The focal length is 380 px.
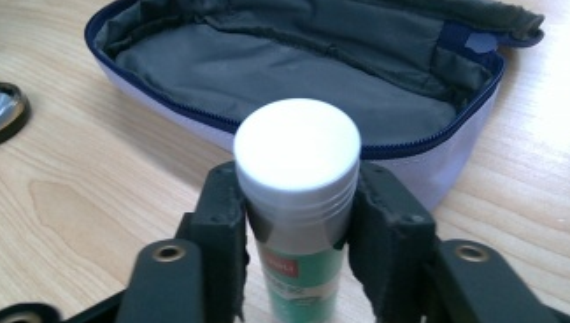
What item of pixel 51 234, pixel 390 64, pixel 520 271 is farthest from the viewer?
pixel 390 64

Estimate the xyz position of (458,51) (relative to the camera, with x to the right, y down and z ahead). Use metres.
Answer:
(0.086, -0.055, 0.195)

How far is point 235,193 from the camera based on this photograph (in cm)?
8.2

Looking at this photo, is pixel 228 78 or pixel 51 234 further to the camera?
pixel 228 78

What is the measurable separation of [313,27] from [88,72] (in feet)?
0.528

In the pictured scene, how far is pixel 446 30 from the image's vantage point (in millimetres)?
194

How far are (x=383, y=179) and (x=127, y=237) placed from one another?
0.134 metres

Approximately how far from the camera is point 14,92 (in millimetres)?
236

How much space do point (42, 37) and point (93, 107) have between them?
0.392 ft

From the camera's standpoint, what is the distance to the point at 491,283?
0.205 ft

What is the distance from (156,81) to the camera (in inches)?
8.58

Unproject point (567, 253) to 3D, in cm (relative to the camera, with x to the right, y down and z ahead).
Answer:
(11.4, 3.7, 15.8)

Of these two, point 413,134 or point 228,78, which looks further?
point 228,78

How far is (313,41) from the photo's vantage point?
9.48 inches

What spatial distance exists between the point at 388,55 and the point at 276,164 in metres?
0.170

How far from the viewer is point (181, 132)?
219 mm

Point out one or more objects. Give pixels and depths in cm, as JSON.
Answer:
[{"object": "glue stick", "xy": [299, 186], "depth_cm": 7.2}]

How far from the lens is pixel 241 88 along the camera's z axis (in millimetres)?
225
